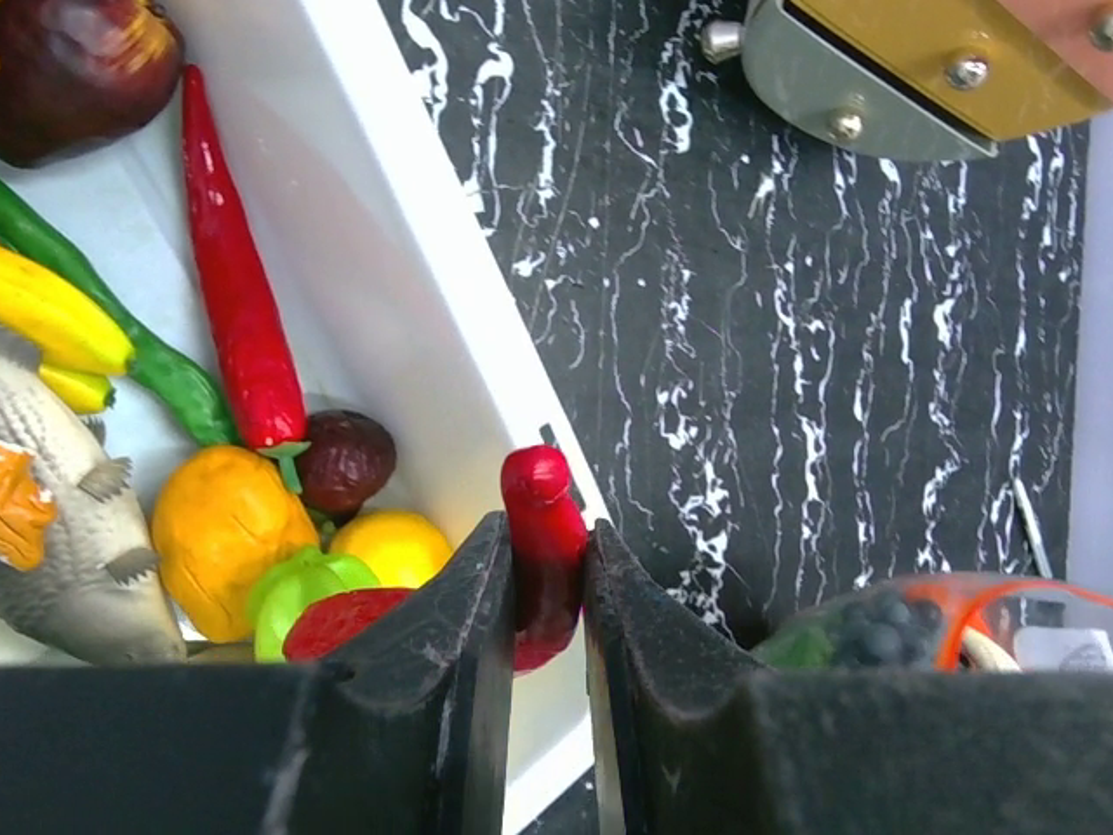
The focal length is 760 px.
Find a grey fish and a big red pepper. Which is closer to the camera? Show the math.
Grey fish: at (87, 604), depth ≈ 28.2 cm
Big red pepper: at (256, 366), depth ≈ 31.6 cm
Depths: 28.2 < 31.6
Closer to the camera: grey fish
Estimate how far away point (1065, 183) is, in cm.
72.9
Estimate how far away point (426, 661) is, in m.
0.073
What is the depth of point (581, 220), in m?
0.446
